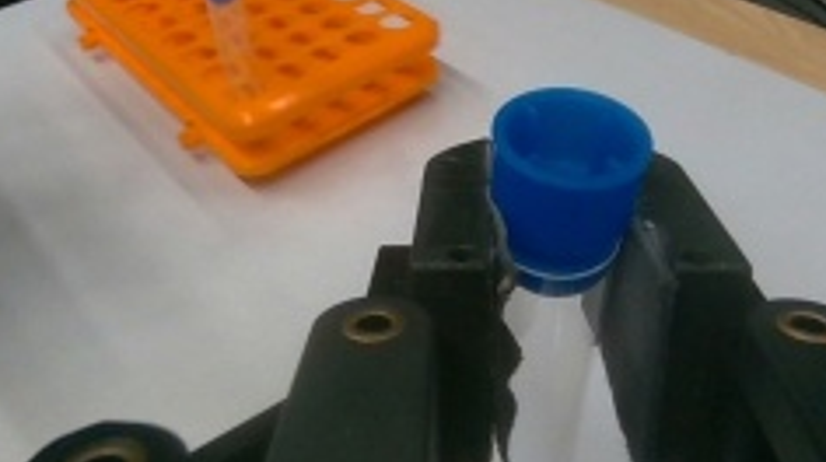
How much distance separates the camera from the blue cap at (572, 141)? Roughly is fine.

0.09 meters, roughly.

Measure the blue cap at (572, 141) for me, longest side. Roughly is fine.

close to 0.02 meters

How far off is the orange plastic tray from whoever took this picture? Roughly is fine.

The depth is 0.38 meters.

